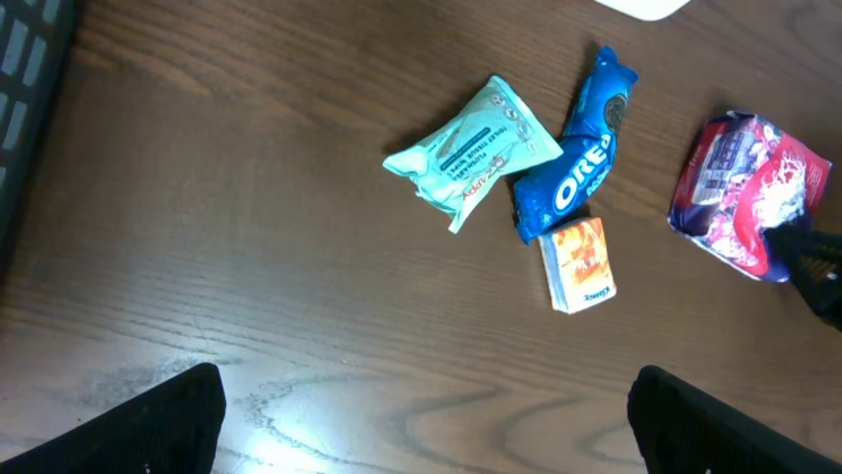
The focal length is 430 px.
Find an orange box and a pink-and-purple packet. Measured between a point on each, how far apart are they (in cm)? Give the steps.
Orange box: at (574, 250), depth: about 36.1 cm
Pink-and-purple packet: at (753, 182), depth: about 38.4 cm
Difference in the image plane: about 18.3 cm
Depth difference = 38.4 - 36.1 = 2.3 cm
Distance = sqrt(difference in the image plane^2 + depth difference^2) = sqrt(18.3^2 + 2.3^2) = 18.4 cm
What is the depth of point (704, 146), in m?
0.42
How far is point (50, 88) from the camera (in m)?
0.27
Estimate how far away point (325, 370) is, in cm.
33.2
